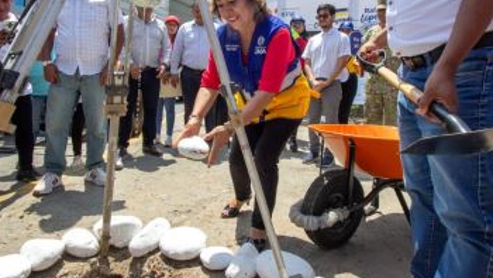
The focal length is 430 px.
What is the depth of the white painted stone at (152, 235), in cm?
245.1
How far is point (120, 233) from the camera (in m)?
2.508
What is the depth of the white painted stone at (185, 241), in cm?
238.7
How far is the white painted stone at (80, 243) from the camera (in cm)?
238.3
